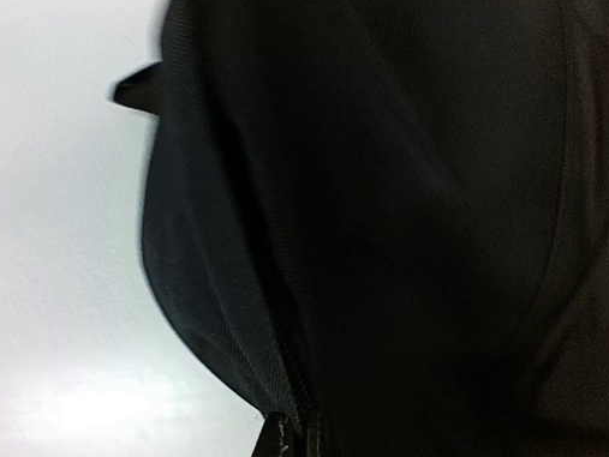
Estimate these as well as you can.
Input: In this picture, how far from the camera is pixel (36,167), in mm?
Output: Roughly 223mm.
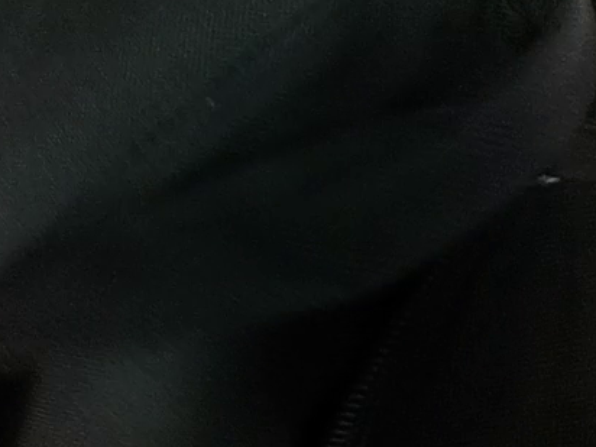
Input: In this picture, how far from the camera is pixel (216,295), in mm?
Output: Roughly 105mm.
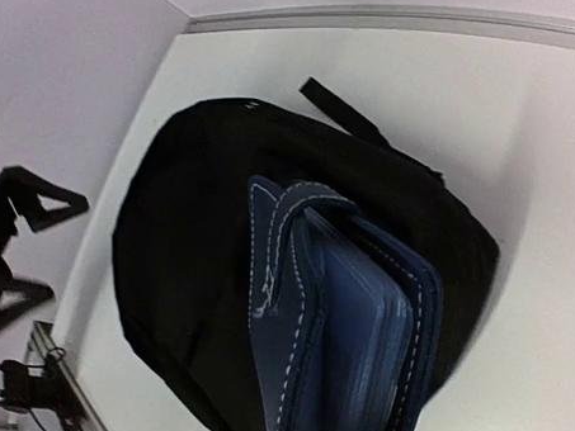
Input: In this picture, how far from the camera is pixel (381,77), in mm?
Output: Roughly 490mm.
